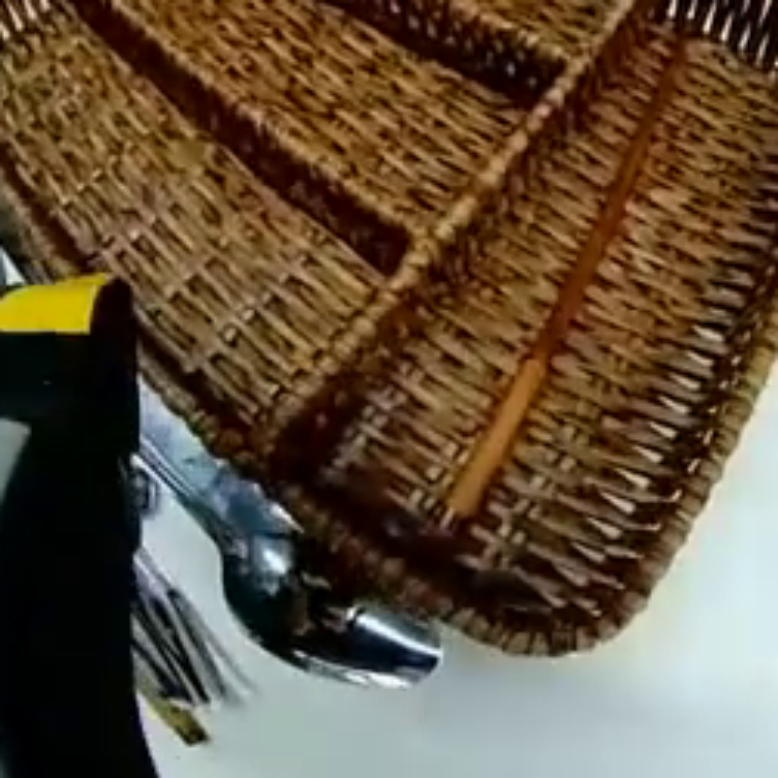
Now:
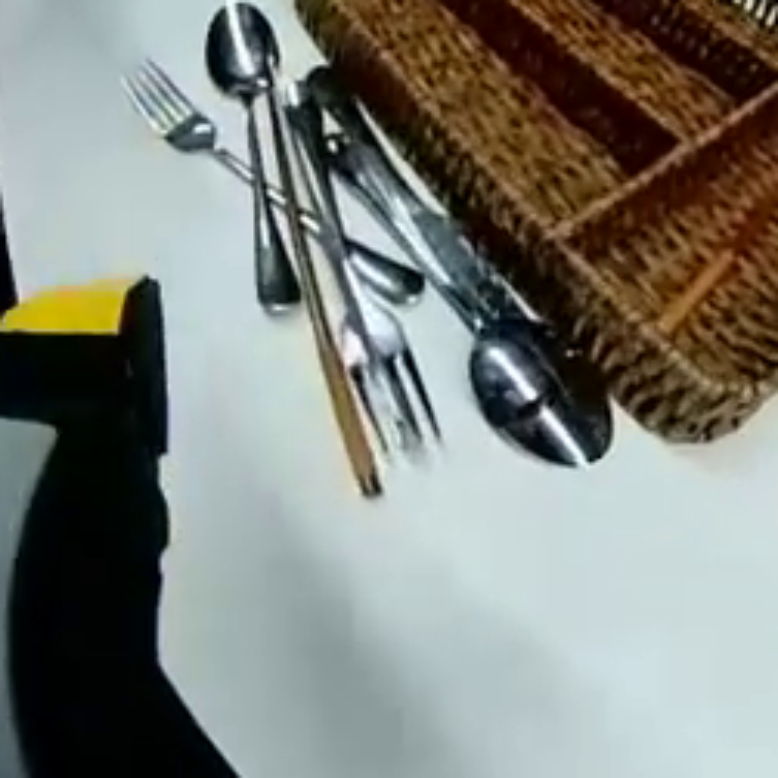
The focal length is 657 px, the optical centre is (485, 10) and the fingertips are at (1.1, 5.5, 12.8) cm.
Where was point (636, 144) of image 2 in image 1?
[370, 229]
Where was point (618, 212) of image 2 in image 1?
[368, 345]
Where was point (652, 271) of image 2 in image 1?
[435, 411]
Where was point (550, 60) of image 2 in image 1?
[227, 121]
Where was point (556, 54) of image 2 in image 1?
[230, 114]
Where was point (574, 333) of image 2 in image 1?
[333, 551]
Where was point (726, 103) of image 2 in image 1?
[499, 111]
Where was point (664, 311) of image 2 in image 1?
[464, 469]
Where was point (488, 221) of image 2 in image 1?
[203, 392]
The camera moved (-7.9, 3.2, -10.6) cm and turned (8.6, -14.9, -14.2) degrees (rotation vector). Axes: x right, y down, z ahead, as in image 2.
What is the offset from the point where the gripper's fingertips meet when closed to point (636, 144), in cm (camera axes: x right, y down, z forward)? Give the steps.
Match in image 1: (370, 229)
Lens distortion: small
With the camera's turn undone = (370, 229) rotated by (-8.6, 14.9, 14.2) degrees = (474, 322)
Disparity in y = 322 - 144 = 178 px
Pixels from centre = 322 - 10 = 312 px
Depth = (focal length · move down - pixels from centre · move ahead) / disparity = (657 · 3.2 - 312 · (-10.6)) / 178 = (2102.4 - (-3307.2)) / 178 = 5409.6 / 178 = 30.4 cm
Right of the camera ≈ 7.2 cm
Down from the camera ≈ 6.4 cm
From the fingertips = (right, down, depth) - fingertips = (7.2, 6.4, 30.4) - (1.1, 5.5, 12.8) = (6.1, 0.9, 17.6) cm
Is that point where the fingertips would close? no
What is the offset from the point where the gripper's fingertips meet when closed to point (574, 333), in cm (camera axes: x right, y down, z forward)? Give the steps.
Match in image 1: (333, 551)
Lens distortion: too large to triangulate
Depth ≈ 23.0 cm
Right of the camera ≈ 3.4 cm
Down from the camera ≈ 12.5 cm
From the fingertips = (right, down, depth) - fingertips = (3.4, 12.5, 23.0) - (1.1, 5.5, 12.8) = (2.3, 7.0, 10.2) cm
Is that point where the fingertips would close? no
